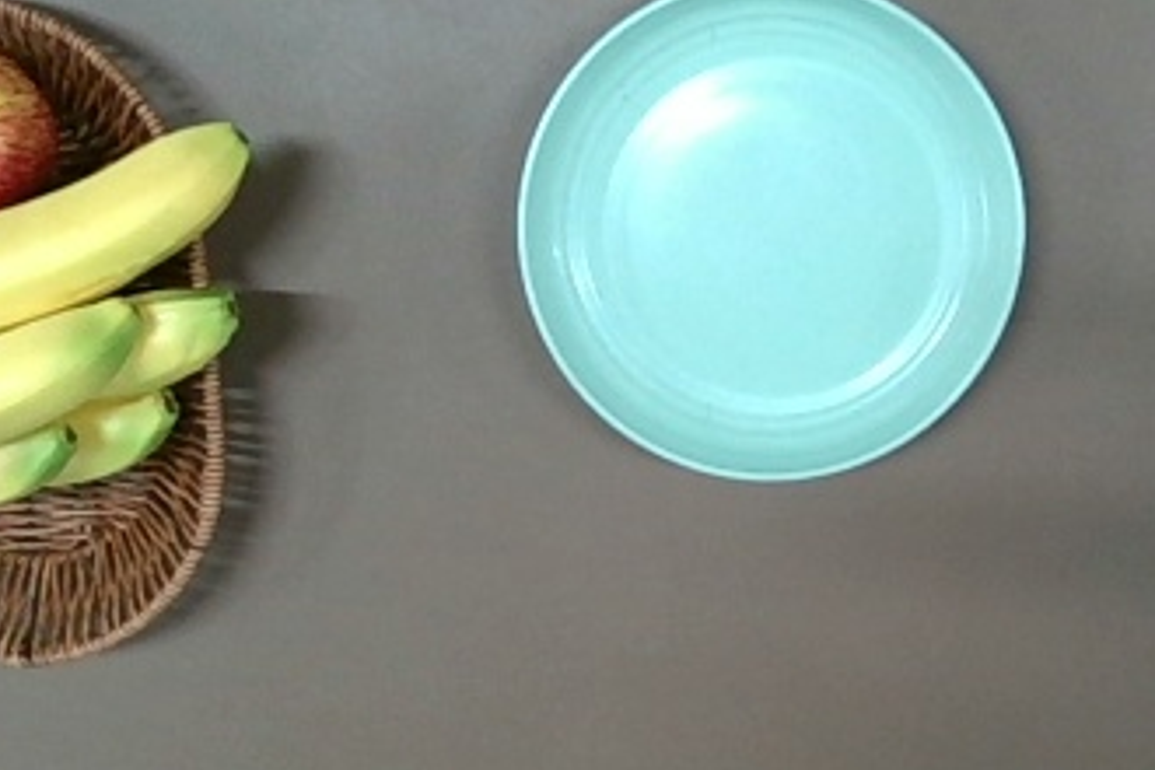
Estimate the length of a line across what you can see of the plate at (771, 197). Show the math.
Actual size ≈ 19.8 cm
Edge pixels: (519, 225), (1023, 225)
Size in the image = 1023 - 519 = 504 px
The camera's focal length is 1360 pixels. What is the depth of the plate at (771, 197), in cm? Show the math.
Distance = focal length · actual size / size in the image = 1360 · 19.8 / 504 = 53.4 cm
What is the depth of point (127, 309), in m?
0.496
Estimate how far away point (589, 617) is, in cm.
59.5
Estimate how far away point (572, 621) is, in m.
0.595
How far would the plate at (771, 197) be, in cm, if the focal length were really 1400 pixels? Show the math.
Distance = focal length · actual size / size in the image = 1400 · 19.8 / 504 = 55.0 cm
